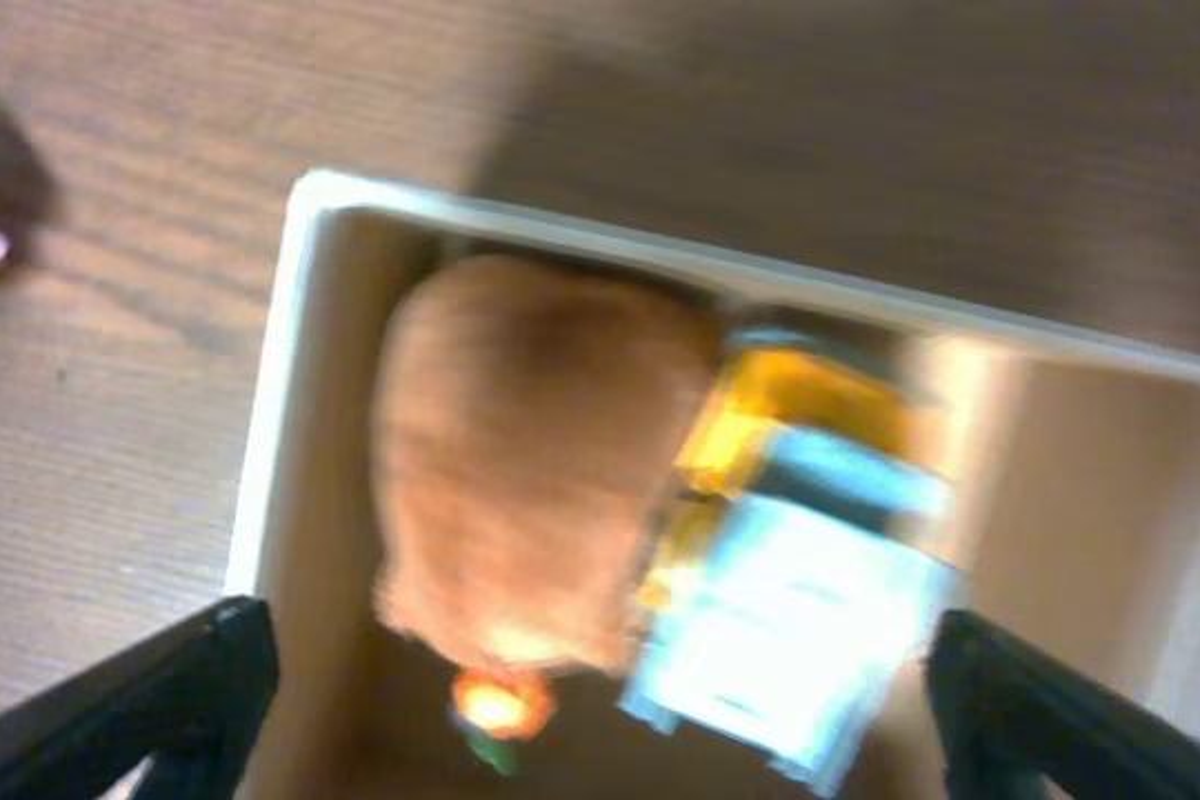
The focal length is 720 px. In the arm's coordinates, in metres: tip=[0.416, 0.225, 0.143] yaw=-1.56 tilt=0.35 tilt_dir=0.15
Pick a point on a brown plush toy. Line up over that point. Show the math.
Brown plush toy: at (534, 478)
Spot straight below the gripper: (609, 524)
Error right in the picture ~ -0.016 m
Error up in the picture ~ 0.011 m
Picture right, in the arm's axes = (cos(yaw), sin(yaw)) = (cos(-1.56), sin(-1.56)) = (0.011, -1.000)
Picture up, in the arm's axes = (-sin(yaw), cos(yaw)) = (1.000, 0.011)
Move = error right * picture right + error up * picture up = -0.016 * (0.011, -1.000) + 0.011 * (1.000, 0.011) = (0.011, 0.016) m
Target = tip + move = (0.416, 0.225) + (0.011, 0.016) = (0.427, 0.241) m
Length of the move = sqrt(0.011**2 + 0.016**2) = 0.019 m
Lined up before the move (within 0.02 m)? 0.019 < 0.02, so yes
